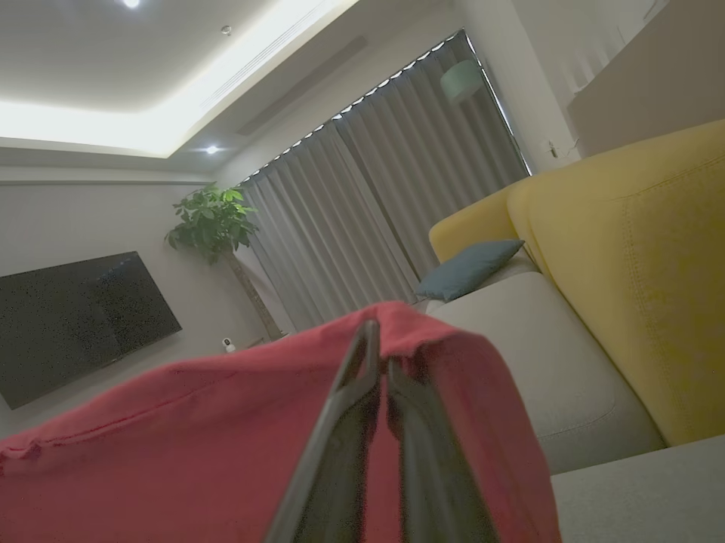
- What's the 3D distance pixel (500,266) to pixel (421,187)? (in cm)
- 218 centimeters.
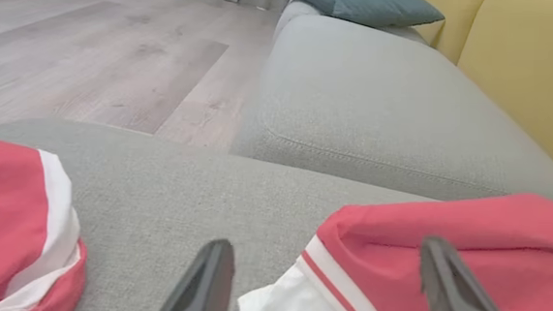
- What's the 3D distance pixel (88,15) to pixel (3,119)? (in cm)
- 124 centimeters.
